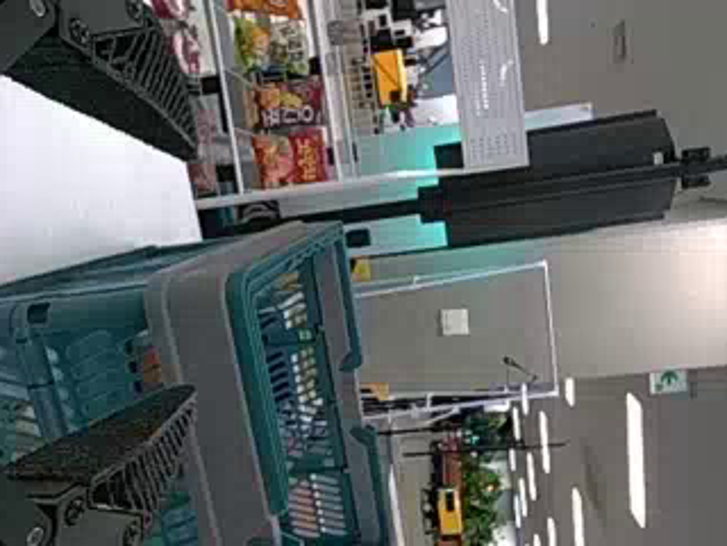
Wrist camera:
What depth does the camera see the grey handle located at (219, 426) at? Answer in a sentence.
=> From the lens, the grey handle located at (219, 426) is about 30 centimeters away.
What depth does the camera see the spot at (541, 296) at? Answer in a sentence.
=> From the lens, the spot at (541, 296) is about 225 centimeters away.
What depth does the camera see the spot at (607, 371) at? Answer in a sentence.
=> From the lens, the spot at (607, 371) is about 228 centimeters away.
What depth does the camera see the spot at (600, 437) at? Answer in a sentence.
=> From the lens, the spot at (600, 437) is about 445 centimeters away.
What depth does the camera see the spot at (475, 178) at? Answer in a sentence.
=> From the lens, the spot at (475, 178) is about 149 centimeters away.
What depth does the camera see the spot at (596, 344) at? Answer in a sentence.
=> From the lens, the spot at (596, 344) is about 226 centimeters away.
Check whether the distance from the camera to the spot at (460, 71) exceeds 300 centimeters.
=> no
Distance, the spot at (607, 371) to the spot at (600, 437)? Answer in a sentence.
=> The distance from the spot at (607, 371) to the spot at (600, 437) is 263 centimeters.
